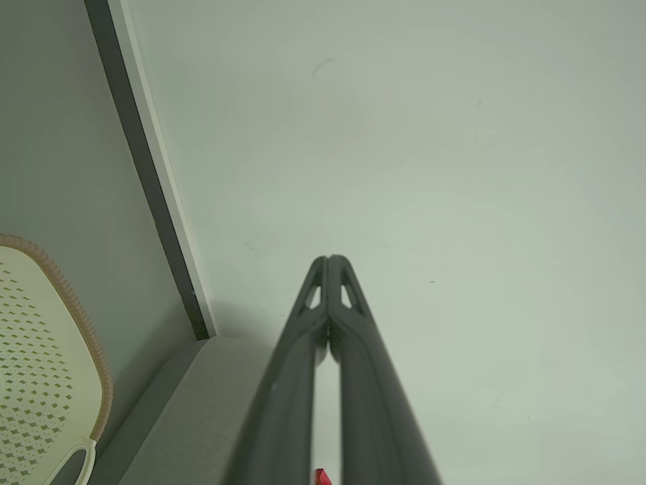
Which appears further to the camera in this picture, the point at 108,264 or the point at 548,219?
the point at 108,264

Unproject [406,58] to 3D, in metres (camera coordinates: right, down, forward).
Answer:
(0.111, -0.244, 0.437)

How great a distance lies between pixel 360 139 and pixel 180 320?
1.914ft

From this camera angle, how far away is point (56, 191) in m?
0.48

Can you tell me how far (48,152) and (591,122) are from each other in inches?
29.79

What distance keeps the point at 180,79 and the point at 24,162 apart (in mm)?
255

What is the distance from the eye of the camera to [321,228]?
0.58m

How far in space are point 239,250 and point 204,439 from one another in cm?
34.3

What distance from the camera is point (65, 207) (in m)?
0.50

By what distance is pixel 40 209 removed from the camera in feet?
1.51

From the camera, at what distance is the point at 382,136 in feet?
1.61

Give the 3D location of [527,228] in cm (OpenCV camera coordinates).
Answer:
(32.2, -2.3, 50.5)

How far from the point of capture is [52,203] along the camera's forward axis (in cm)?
47.8

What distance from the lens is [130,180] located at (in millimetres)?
642

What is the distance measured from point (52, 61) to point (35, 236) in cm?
25.4

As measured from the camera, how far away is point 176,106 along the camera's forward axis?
558 millimetres

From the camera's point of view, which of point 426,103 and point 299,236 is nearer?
point 426,103

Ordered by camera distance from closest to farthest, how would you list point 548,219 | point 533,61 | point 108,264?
1. point 533,61
2. point 548,219
3. point 108,264

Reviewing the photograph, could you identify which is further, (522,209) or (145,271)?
(145,271)

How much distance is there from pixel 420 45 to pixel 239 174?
34.3cm

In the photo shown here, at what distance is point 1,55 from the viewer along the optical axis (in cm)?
38.9

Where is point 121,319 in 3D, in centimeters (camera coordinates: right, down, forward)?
(-39.1, 15.0, 62.0)

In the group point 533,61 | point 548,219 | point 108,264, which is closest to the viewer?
point 533,61
